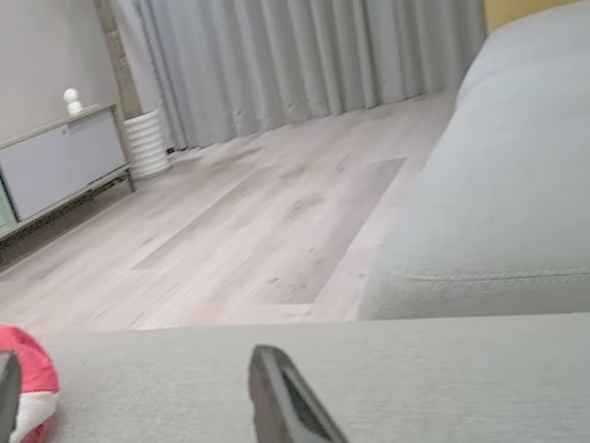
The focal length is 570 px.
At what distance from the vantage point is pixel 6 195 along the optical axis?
7.545 feet

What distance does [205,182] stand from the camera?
116.96 inches

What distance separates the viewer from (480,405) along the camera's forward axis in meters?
0.312

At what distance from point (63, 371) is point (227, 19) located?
3.700 metres

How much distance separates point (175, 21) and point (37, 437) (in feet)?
12.905

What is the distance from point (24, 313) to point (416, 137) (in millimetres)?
1779

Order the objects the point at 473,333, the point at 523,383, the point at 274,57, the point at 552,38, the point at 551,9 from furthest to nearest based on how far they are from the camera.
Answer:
the point at 274,57 > the point at 551,9 > the point at 552,38 > the point at 473,333 > the point at 523,383

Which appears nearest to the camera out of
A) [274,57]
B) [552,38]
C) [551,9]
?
[552,38]

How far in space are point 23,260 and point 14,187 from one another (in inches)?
12.87

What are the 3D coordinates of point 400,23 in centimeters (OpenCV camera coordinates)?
(53.0, -105.4, 359.9)

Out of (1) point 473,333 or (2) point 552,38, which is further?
(2) point 552,38

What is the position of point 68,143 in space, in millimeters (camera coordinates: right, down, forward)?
(-1068, -398, 2687)

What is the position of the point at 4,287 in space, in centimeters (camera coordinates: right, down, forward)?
(-112.1, 23.4, 205.6)

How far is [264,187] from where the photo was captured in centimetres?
254.6

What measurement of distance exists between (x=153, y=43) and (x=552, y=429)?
4096mm

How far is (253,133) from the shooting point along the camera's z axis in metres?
4.027

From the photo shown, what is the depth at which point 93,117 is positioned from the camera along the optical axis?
289.1 cm

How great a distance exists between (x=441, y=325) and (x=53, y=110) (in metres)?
3.124

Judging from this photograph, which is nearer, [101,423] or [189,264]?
[101,423]

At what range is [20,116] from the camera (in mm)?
2861

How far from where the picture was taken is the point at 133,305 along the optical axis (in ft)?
5.177

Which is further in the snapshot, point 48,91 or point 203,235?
point 48,91

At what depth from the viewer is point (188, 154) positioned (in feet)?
12.889
